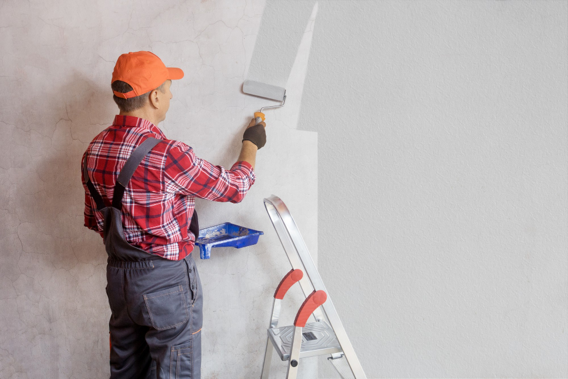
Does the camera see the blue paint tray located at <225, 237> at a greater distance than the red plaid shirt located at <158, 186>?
Yes.
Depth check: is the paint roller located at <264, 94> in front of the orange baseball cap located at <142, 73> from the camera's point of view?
No.
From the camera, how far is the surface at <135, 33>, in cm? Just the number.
200.3
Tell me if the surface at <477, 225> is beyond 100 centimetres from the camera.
Yes.
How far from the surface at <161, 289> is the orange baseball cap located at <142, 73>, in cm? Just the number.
71.7
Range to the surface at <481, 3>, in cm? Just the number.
200.0
